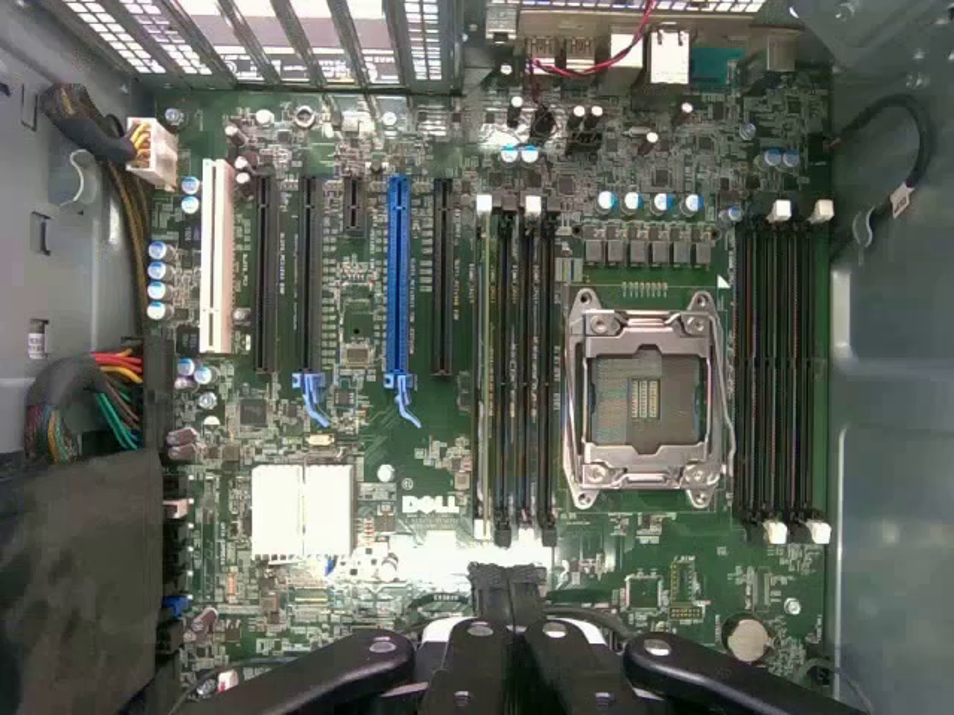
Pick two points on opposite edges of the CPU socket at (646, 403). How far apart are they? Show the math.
Real span ≈ 6.3 cm
Endpoints: (646, 310), (646, 489)
Apparent span = 489 − 310 = 179 px
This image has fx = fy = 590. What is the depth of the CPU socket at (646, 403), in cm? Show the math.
Depth = focal length × real span ÷ apparent span = 590 × 6.3 ÷ 179 = 20.8 cm
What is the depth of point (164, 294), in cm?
20.0
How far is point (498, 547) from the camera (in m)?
0.205
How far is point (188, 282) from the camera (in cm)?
20.2
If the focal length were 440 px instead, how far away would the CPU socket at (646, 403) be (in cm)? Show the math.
Depth = focal length × real span ÷ apparent span = 440 × 6.3 ÷ 179 = 15.5 cm
